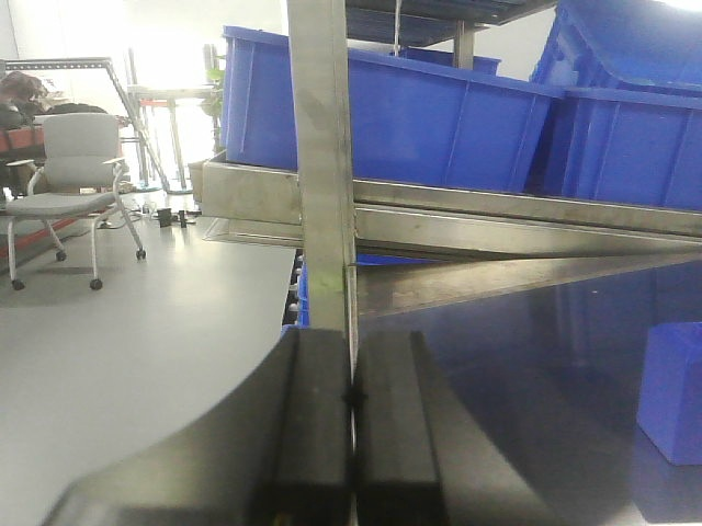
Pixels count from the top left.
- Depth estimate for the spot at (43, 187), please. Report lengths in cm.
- 265.0 centimeters.
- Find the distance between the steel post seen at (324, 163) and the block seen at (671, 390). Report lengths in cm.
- 41.2 centimeters.
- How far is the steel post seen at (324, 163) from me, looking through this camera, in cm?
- 62.5 centimeters.
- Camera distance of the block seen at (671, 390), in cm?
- 31.7 centimeters.
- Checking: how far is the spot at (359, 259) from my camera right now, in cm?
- 68.6 centimeters.
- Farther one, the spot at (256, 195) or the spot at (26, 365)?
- The spot at (26, 365).
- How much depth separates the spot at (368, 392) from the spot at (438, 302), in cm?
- 46.7 centimeters.
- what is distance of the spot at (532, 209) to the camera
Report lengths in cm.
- 71.1 centimeters.
